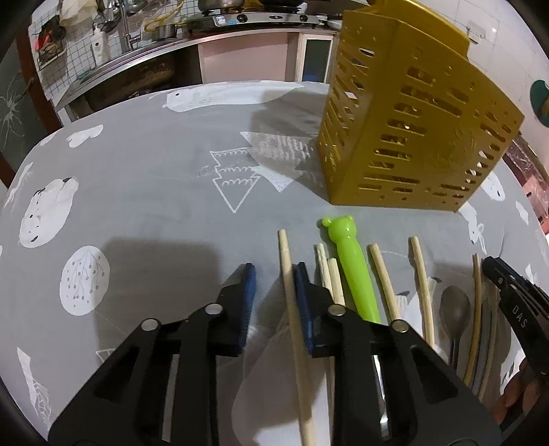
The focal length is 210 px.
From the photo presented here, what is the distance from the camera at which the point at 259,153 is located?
0.567 ft

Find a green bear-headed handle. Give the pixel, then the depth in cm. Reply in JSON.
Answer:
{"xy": [349, 270], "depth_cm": 11.7}

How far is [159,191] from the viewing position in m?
0.147

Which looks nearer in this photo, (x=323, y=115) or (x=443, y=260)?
(x=443, y=260)

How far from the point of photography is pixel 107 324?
0.092 m

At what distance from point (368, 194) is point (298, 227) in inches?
2.23

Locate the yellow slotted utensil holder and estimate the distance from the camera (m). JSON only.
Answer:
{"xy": [411, 130], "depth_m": 0.093}

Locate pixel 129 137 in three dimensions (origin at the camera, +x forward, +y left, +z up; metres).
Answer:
(0.183, 0.161, 0.091)

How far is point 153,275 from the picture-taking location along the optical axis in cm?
11.4

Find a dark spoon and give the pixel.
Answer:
(454,308)

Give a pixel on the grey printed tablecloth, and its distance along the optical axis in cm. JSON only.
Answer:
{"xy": [154, 191], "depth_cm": 14.7}

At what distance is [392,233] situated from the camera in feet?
0.458

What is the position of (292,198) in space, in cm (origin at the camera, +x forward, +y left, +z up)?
(15.0, -1.3, 1.5)

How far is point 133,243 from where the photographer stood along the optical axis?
12.4cm

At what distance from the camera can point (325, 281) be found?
4.66 inches

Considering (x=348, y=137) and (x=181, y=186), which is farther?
(x=181, y=186)

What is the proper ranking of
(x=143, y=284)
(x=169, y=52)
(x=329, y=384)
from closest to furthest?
(x=329, y=384)
(x=143, y=284)
(x=169, y=52)

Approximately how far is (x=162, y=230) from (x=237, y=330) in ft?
0.313

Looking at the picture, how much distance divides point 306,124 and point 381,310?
183 millimetres

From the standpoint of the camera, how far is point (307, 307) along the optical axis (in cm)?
8.1

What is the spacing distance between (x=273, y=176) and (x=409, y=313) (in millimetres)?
139
